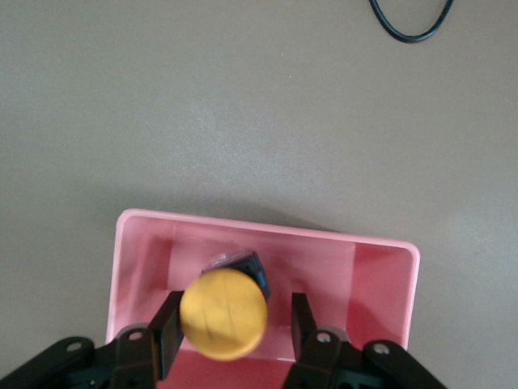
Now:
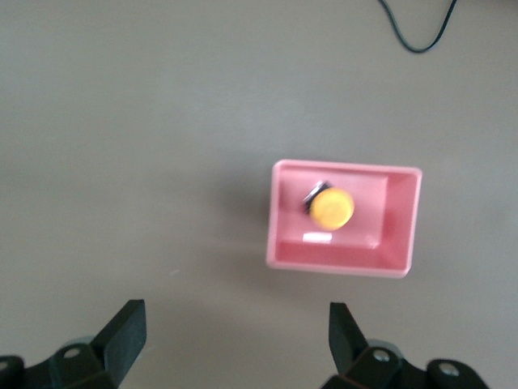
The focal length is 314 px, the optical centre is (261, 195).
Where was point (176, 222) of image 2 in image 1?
out of view
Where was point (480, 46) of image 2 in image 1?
[506, 41]
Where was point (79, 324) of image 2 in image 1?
out of view
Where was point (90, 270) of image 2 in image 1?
out of view
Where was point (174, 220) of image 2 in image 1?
out of view
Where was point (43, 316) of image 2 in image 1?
out of view
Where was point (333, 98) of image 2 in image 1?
[268, 107]
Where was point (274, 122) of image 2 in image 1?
[166, 141]
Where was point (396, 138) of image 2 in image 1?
[372, 181]
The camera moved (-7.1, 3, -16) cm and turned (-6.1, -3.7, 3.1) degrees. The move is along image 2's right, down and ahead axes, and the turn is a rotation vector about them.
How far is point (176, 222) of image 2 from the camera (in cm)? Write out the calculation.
Same point in image 1: out of view, so can't triangulate
Estimated depth: about 39.6 cm
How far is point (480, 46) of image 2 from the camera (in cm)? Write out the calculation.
Same point in image 1: (506, 41)
Lens distortion: small
With the camera's turn undone = (506, 41) rotated by (6.1, 3.7, -3.1) degrees = (548, -29)
Parallax in y = -29 - 46 = -75 px
Pixels from centre = -29 - 195 = -224 px
Depth = (focal length * move down - pixels from centre * move ahead) / parallax = (314 * 3 - (-224) * (-16)) / (-75) = (942 - 3584) / (-75) = -2642 / (-75) = 35.2 cm
